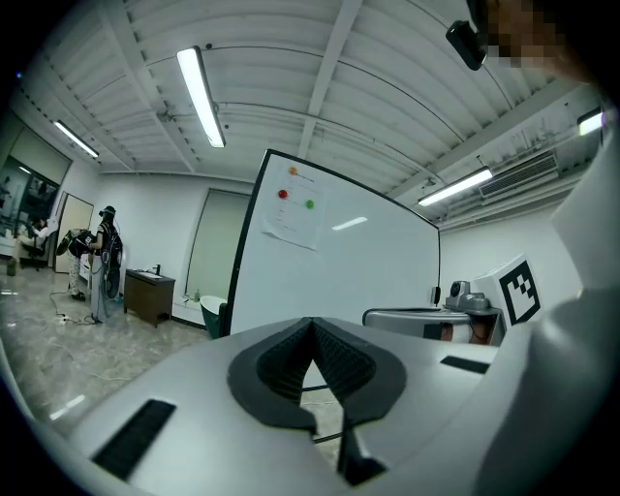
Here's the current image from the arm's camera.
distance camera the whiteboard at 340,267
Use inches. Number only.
21.0
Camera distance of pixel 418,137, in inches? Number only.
46.7
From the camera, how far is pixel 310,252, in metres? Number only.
0.499
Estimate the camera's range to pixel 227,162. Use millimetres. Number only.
2121
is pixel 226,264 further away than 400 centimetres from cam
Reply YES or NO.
NO
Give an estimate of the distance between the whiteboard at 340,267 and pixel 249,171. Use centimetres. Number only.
267.3
